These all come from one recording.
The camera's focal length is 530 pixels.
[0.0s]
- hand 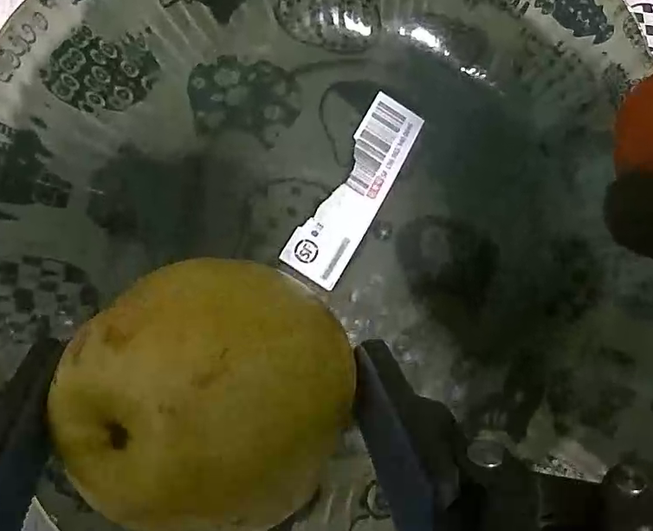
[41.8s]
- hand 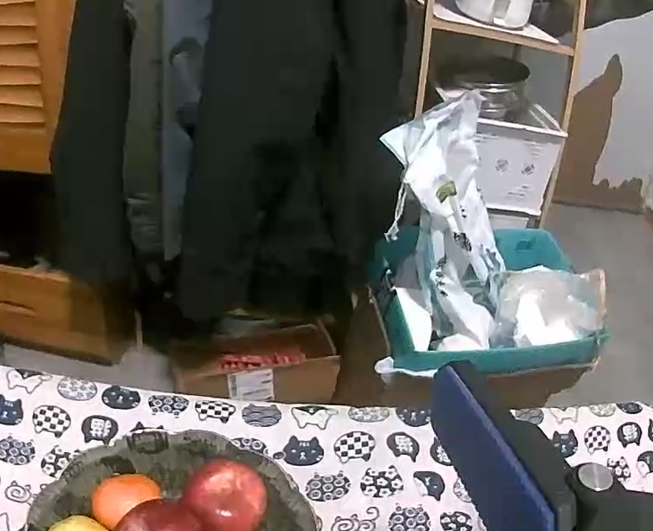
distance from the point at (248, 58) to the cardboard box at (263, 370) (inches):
20
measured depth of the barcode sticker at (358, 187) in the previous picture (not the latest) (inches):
7
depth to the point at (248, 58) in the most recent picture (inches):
22
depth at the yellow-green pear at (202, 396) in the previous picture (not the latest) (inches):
3
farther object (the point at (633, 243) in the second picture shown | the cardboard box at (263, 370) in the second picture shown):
point at (633, 243) in the second picture shown
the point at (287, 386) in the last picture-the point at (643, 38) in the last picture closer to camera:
point at (287, 386) in the last picture
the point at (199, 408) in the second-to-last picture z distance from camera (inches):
3
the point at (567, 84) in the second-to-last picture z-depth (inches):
8
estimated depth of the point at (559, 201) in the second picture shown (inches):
75
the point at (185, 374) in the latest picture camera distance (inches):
34
